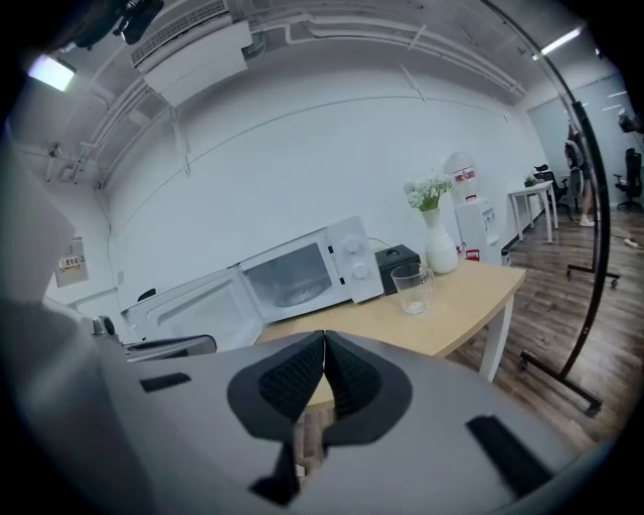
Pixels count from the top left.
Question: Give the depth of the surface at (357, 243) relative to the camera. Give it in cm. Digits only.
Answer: 39.6

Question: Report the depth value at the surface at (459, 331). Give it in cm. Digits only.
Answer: 20.7

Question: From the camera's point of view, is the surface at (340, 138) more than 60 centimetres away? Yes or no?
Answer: yes

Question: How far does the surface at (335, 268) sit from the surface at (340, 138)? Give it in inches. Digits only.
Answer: 50.0

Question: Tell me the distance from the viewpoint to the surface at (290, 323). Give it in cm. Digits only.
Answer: 49.0

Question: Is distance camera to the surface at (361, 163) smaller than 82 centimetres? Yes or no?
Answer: no

